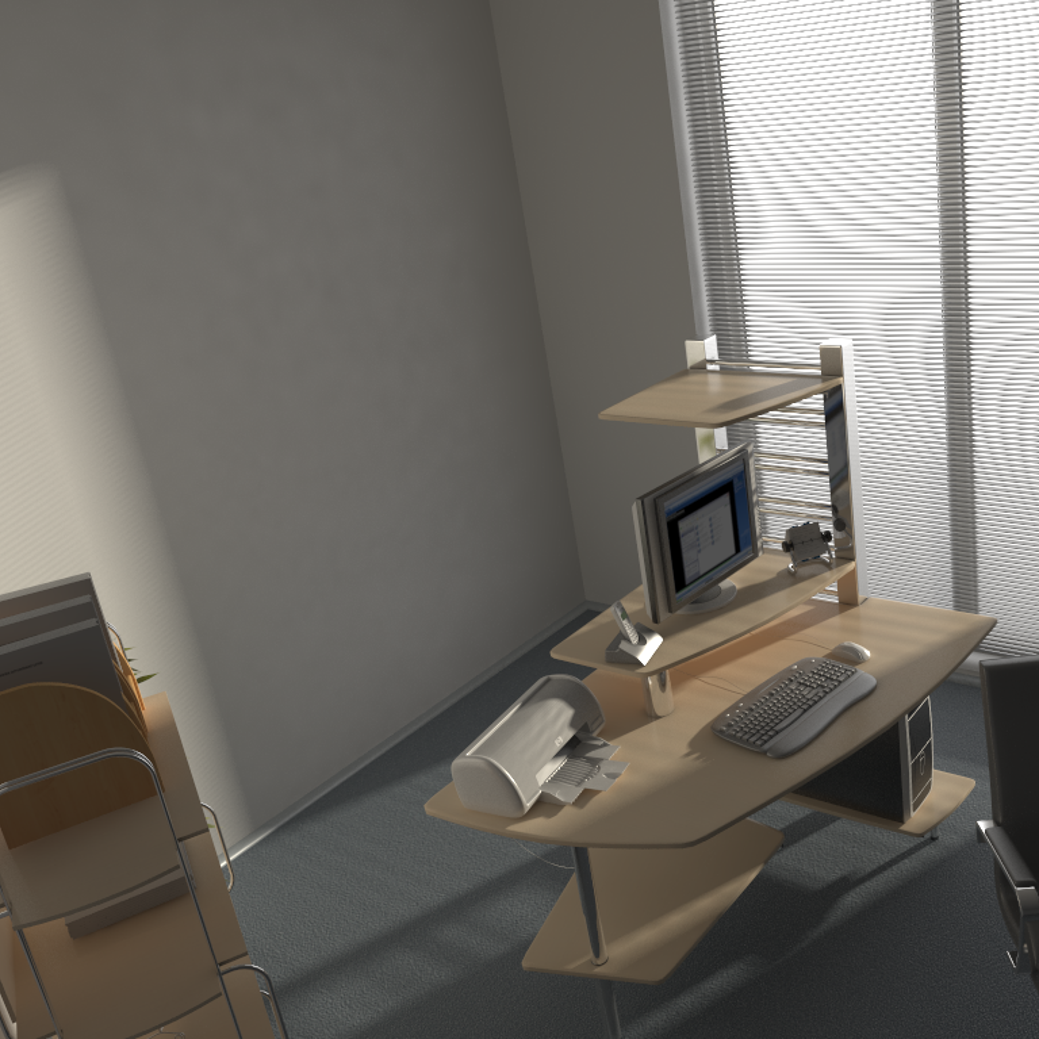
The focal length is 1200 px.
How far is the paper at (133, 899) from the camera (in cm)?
223.3
